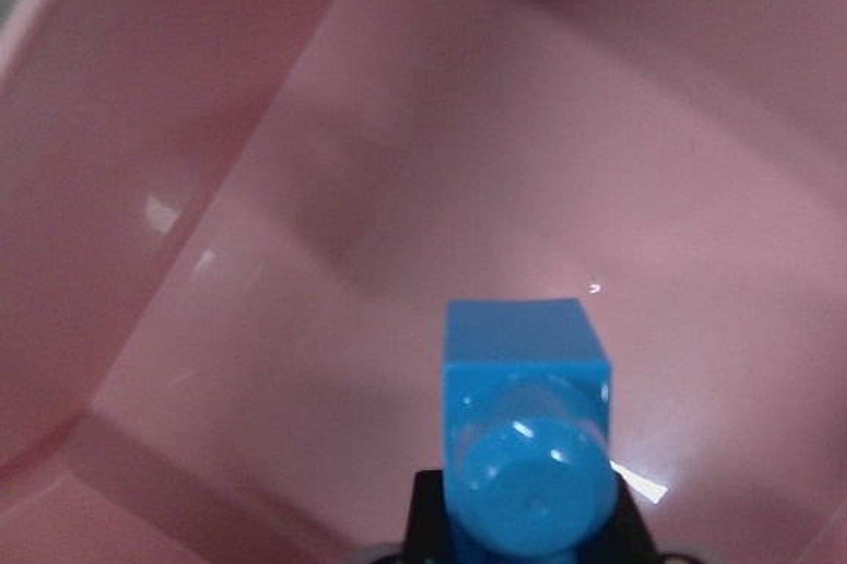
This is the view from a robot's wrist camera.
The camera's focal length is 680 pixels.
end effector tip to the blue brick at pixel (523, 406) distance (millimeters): 43
